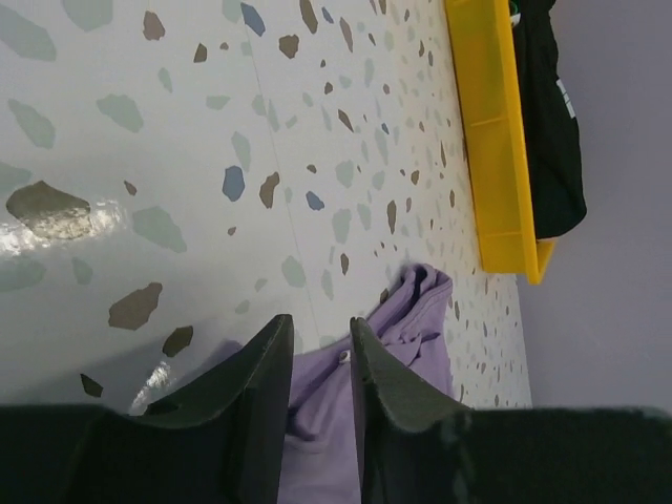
- How far does the arm still need to advance before the fingertips are even with the yellow basket @ [481, 37] in centimetres?
- About 36.3 cm.
- distance left right from fingers to the yellow basket @ [481, 37] in centimetres?
- 15.3 cm right.
- How far off is the cloth @ [318, 475] from whoever took this picture in centimetres?
- About 18.6 cm.
